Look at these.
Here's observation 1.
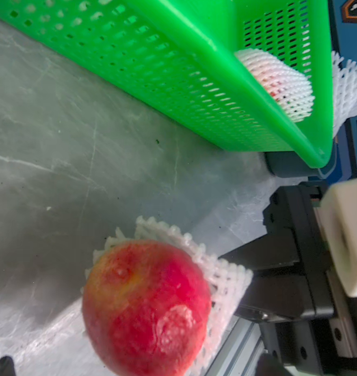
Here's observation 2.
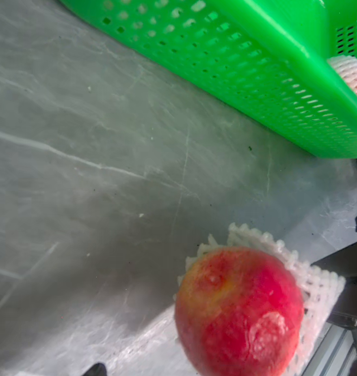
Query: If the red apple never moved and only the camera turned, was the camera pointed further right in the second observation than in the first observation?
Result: No.
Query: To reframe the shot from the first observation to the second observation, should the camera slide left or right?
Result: Left.
